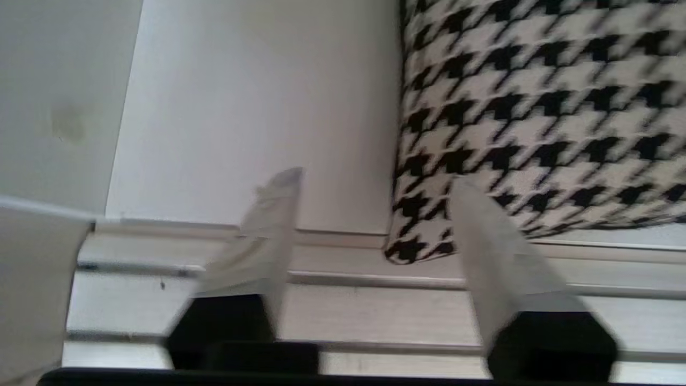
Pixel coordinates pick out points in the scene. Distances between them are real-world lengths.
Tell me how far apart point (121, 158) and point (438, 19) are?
0.665ft

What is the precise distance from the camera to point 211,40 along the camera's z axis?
23.3 cm

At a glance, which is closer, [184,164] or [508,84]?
[508,84]

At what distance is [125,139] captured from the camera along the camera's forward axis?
0.712 ft

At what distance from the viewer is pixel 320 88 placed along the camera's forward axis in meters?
0.231

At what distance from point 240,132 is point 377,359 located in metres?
0.169

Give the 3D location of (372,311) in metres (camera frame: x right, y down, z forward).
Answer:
(0.018, 0.071, 0.219)

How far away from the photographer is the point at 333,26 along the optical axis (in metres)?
0.237

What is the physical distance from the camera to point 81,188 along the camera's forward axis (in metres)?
0.187

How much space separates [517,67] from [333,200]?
0.124 m

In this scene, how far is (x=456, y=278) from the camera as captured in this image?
22.5 centimetres

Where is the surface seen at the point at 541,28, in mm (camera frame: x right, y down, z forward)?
(86, -74, 150)

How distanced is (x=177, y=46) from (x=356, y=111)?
12.8 cm

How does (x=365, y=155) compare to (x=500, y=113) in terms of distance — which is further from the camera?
(x=365, y=155)

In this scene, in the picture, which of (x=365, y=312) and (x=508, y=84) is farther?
(x=365, y=312)

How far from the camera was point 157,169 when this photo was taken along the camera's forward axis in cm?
22.0

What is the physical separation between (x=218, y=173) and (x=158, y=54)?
0.091 metres

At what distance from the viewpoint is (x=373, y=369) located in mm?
217

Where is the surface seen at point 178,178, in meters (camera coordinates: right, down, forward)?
(-0.105, -0.013, 0.220)

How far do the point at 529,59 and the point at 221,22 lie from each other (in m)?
0.194

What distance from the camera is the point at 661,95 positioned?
142 mm
